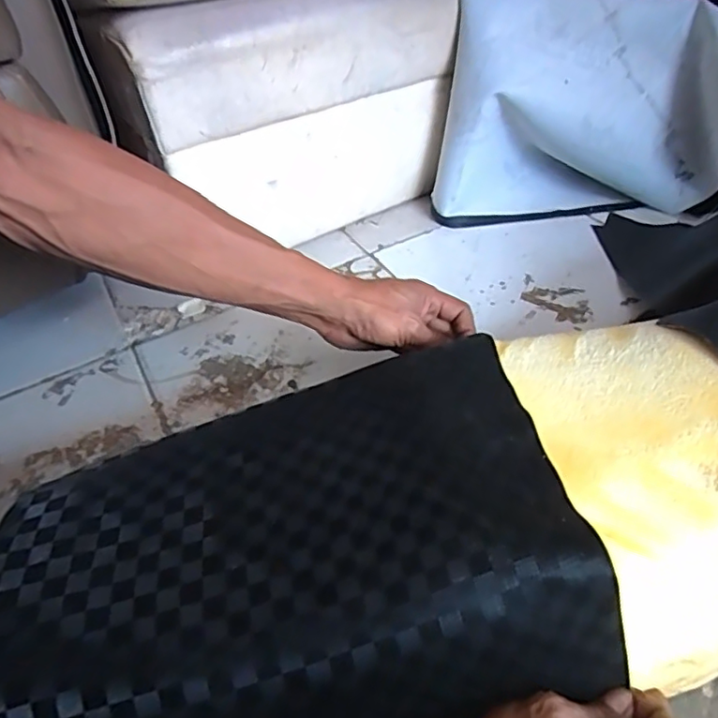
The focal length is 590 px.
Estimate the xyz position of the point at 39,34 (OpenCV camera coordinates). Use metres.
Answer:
(-0.300, -0.317, 0.600)

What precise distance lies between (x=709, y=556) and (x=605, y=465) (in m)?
0.078

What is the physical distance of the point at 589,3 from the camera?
2.166ft

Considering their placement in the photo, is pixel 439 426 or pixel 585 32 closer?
pixel 439 426

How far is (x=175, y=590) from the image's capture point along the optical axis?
1.175ft

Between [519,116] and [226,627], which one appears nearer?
[226,627]

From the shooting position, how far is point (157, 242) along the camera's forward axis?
428 millimetres

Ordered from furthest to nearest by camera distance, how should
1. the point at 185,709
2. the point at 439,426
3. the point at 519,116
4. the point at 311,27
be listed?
the point at 519,116, the point at 311,27, the point at 439,426, the point at 185,709

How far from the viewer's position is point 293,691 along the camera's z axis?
12.91 inches

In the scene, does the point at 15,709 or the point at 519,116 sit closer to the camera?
the point at 15,709

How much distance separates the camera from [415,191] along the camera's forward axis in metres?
0.843

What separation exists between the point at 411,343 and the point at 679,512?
0.800 feet

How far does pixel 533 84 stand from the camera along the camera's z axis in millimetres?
666

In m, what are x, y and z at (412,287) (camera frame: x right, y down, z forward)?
(0.050, -0.065, 0.508)

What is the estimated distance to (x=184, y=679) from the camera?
33.5cm

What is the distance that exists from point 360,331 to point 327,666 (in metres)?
0.249

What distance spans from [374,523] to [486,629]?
0.276 ft

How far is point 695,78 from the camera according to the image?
0.654 metres

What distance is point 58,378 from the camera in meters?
0.683

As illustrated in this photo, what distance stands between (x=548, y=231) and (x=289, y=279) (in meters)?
0.447

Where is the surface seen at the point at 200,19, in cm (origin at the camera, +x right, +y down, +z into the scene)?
(-15.7, -34.8, 60.4)

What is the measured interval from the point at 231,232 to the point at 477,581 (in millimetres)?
293

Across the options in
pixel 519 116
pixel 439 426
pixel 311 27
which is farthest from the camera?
pixel 519 116
